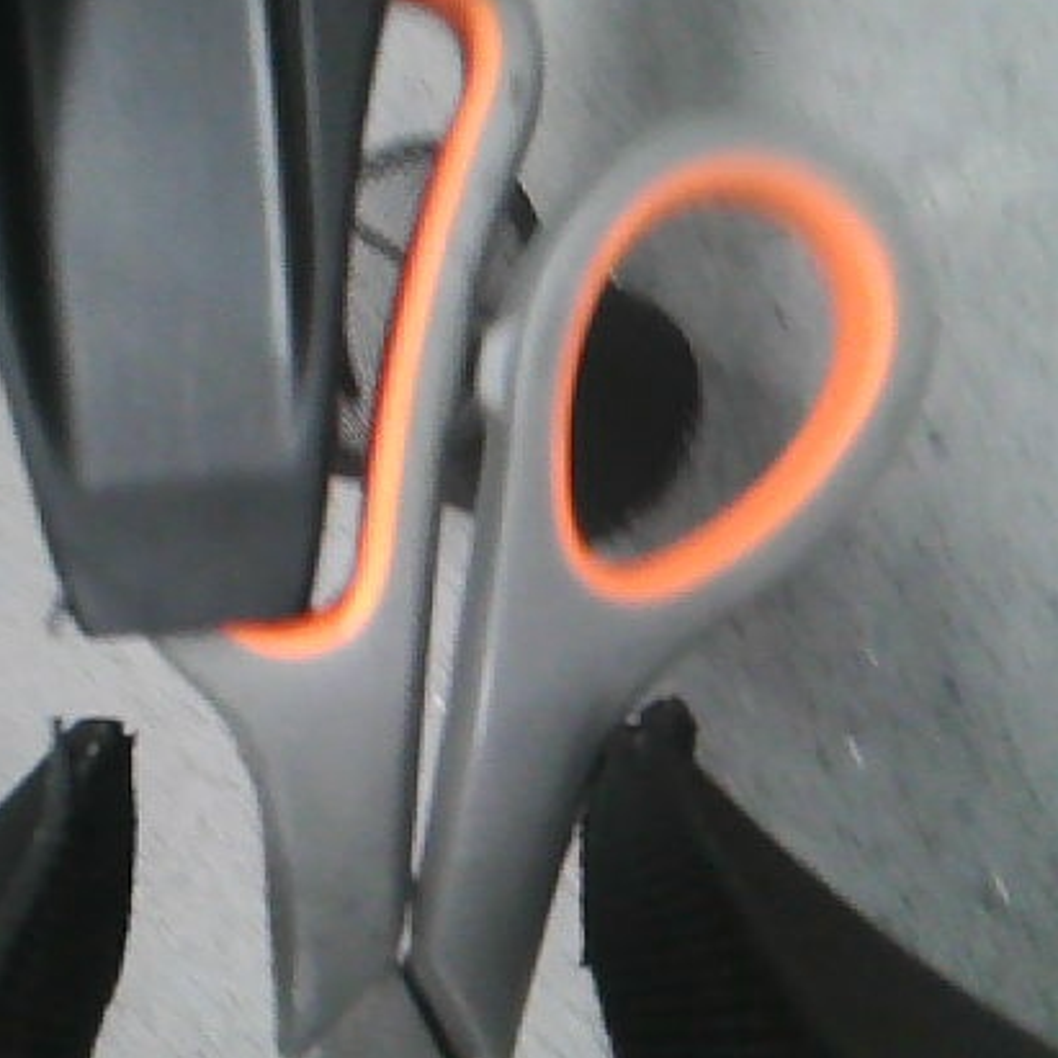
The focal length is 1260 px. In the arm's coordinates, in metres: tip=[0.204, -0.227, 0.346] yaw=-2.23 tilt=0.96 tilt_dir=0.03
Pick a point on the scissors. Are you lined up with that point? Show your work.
Scissors: pixel (570, 606)
Spot straight below the gripper: (360, 811)
Error right in the picture ≈ 0.023 m
Error up in the picture ≈ 0.016 m
Picture right, in the arm's axes = (cos(yaw), sin(yaw)) = (cos(-2.23), sin(-2.23)) = (-0.612, -0.790)
Picture up, in the arm's axes = (-sin(yaw), cos(yaw)) = (0.790, -0.612)
Move = error right × picture right + error up × picture up = 0.023 × (-0.612, -0.790) + 0.016 × (0.790, -0.612) = (-0.001, -0.028) m
Goal = tip + move = (0.204, -0.227) + (-0.001, -0.028) = (0.203, -0.255) m
Length of the move = √((-0.001)² + (-0.028)²) = 0.028 m
Lined up (within 0.02 m)? 0.028 ≥ 0.02, so no
